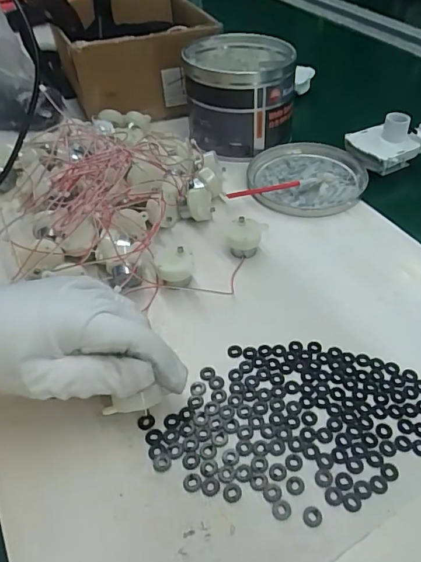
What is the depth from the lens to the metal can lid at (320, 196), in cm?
49.3
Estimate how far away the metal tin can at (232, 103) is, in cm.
53.3
